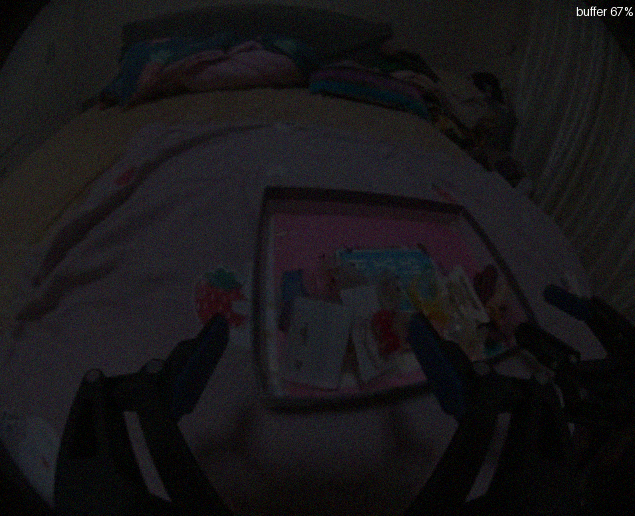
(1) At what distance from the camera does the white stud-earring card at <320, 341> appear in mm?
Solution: 158
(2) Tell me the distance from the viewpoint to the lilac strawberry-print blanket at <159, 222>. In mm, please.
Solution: 241
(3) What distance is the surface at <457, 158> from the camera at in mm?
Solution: 639
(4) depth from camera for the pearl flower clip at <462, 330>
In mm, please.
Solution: 182
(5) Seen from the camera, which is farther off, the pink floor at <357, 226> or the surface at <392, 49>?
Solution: surface at <392, 49>
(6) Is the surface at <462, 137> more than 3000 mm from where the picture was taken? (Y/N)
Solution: N.
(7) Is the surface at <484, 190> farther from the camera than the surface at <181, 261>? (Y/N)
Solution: Y.
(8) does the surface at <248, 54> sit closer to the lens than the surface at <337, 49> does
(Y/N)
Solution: Y.
